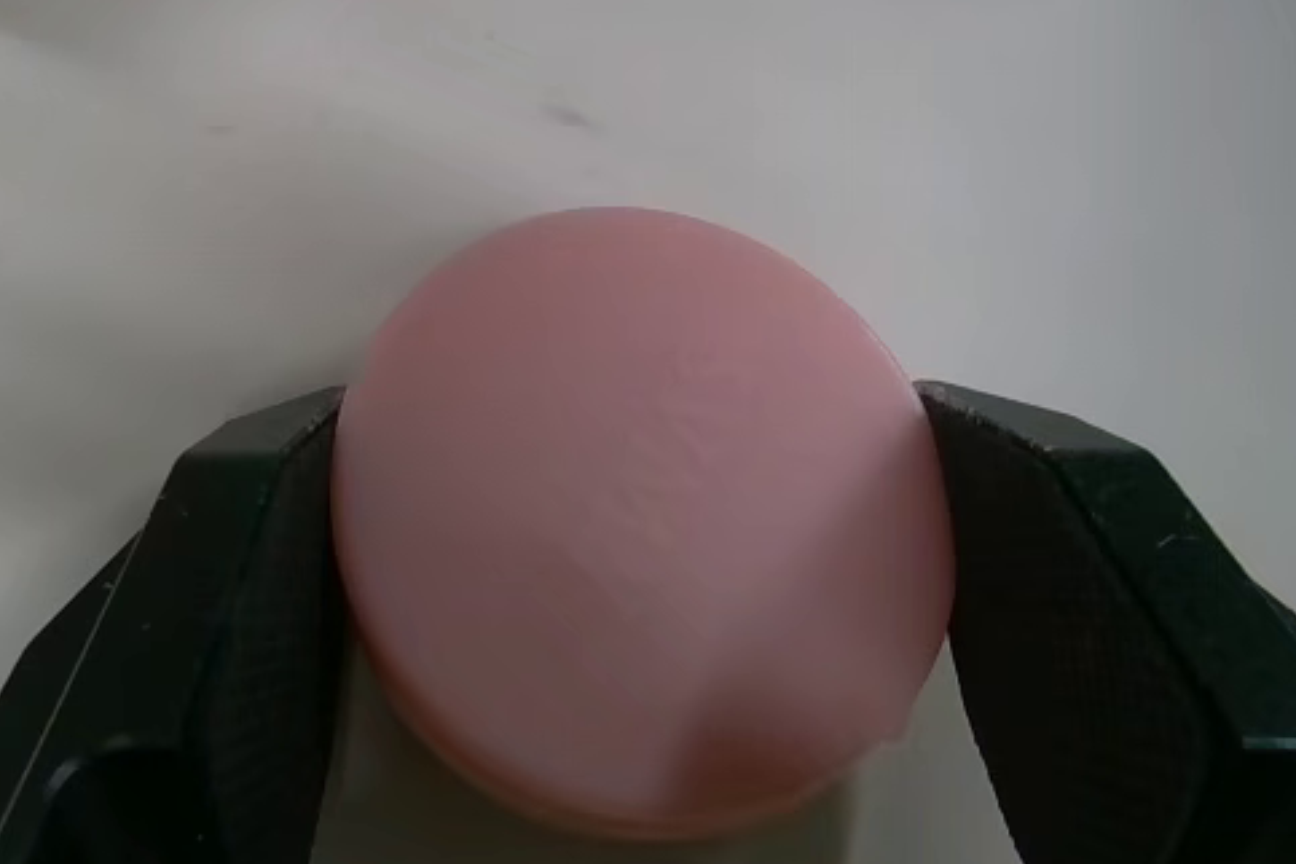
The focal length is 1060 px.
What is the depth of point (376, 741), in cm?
8.6
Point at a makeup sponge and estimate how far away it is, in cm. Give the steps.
Location: (639, 508)
Opposite edges: (551, 216), (732, 826)
Size in the image = √((732 - 551)² + (826 - 216)²) = 636 px
Physical size ≈ 5.2 cm
Depth = focal length × physical size / size in the image = 1060 × 5.2 / 636 = 8.7 cm
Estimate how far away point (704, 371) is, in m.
0.089
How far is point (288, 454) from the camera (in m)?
0.077
